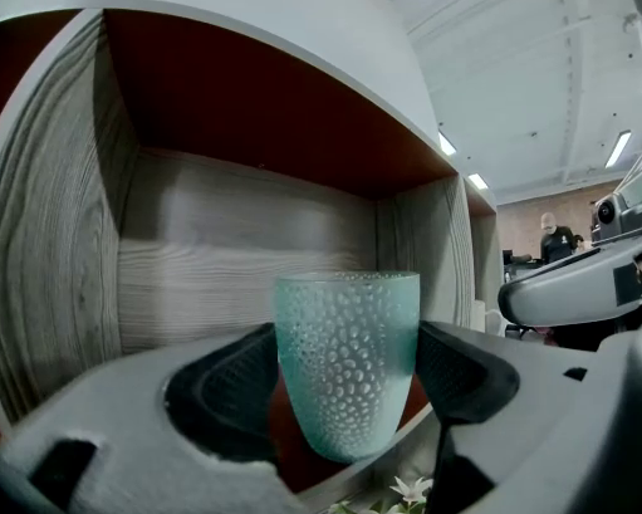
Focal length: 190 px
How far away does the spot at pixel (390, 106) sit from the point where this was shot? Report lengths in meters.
Looks like 0.100 m.
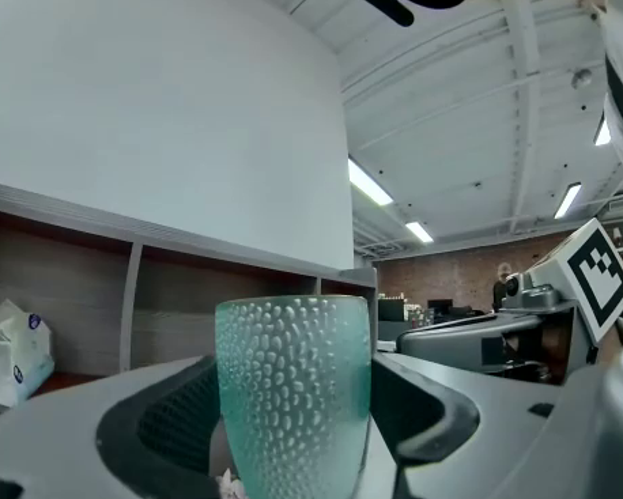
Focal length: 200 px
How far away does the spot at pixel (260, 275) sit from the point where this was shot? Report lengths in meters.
Looks like 0.401 m.
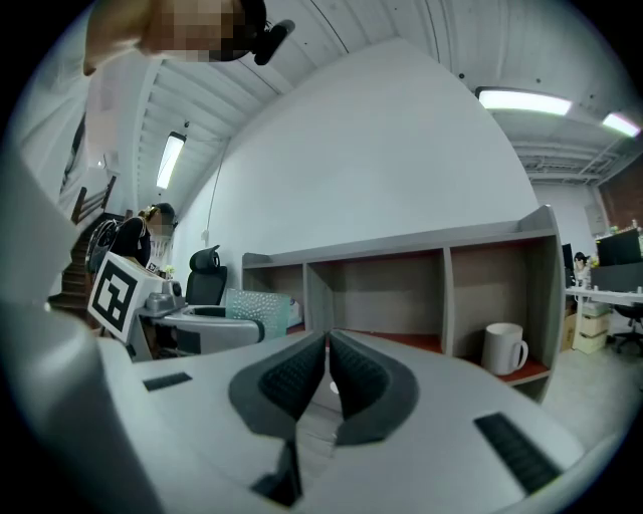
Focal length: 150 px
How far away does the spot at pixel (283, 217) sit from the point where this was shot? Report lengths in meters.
Looks like 0.642 m.
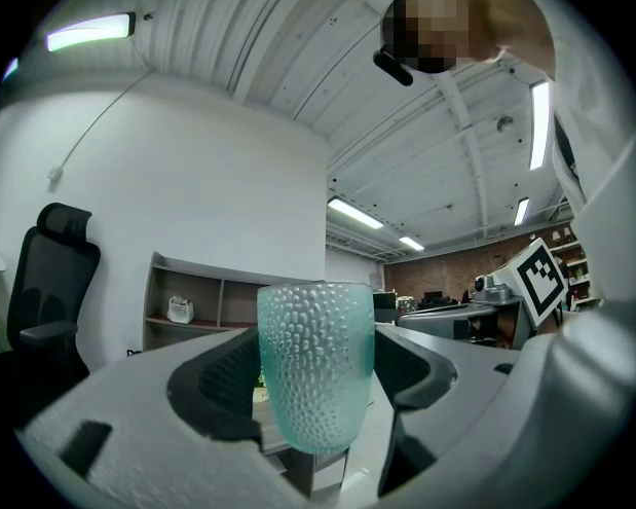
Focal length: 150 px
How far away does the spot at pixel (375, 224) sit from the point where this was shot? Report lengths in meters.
Looks like 2.601 m.
